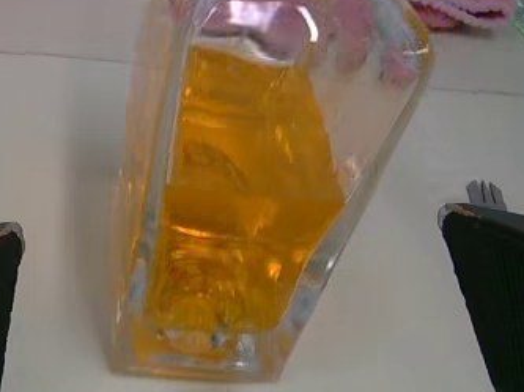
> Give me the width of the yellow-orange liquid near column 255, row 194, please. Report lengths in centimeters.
approximately 4.1 cm
